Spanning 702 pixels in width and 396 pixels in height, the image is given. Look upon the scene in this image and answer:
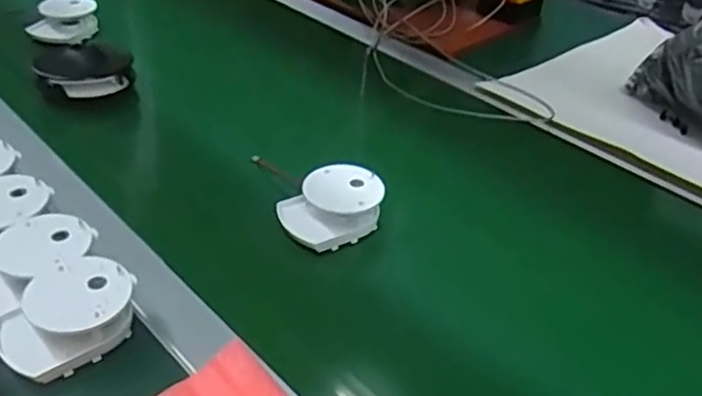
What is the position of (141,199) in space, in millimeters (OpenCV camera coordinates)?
(-332, 2, 1093)

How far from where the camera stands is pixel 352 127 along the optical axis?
1034 millimetres

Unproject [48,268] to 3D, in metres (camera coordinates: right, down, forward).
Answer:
(-0.195, 0.045, 0.444)

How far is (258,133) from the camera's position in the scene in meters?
1.063

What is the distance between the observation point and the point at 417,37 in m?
0.867

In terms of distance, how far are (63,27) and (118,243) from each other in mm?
463

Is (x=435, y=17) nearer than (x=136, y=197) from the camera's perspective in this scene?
Yes

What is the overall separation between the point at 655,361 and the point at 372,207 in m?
0.498

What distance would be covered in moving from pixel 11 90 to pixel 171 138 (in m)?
0.234

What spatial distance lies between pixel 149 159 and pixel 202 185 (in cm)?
10.2

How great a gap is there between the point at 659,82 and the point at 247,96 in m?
0.572

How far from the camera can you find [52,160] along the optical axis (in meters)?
0.611

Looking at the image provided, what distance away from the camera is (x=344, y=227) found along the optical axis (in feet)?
1.768

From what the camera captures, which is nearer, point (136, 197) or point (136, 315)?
point (136, 315)

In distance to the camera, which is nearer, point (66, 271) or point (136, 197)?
point (66, 271)

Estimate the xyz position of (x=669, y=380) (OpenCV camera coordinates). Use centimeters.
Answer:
(37.9, 21.8, 82.3)

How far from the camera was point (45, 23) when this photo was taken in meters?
0.823

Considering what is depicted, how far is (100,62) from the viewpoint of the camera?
0.692m

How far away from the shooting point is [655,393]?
2.722ft

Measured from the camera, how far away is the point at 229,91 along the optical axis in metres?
1.045

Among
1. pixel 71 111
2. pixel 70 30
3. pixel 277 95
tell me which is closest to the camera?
pixel 71 111

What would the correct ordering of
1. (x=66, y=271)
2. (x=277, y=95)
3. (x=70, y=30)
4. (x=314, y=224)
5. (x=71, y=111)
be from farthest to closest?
(x=277, y=95), (x=70, y=30), (x=71, y=111), (x=314, y=224), (x=66, y=271)

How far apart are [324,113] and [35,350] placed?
680mm
